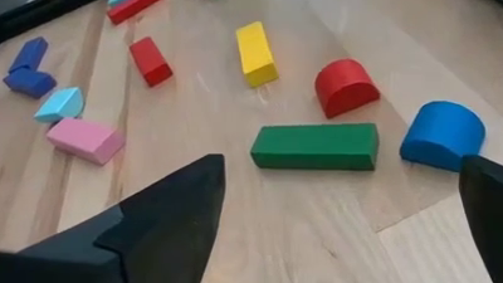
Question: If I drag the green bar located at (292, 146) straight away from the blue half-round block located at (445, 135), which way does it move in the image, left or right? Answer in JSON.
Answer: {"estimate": "left"}

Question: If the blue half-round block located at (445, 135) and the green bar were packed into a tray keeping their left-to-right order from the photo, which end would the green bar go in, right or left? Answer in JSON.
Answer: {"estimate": "left"}

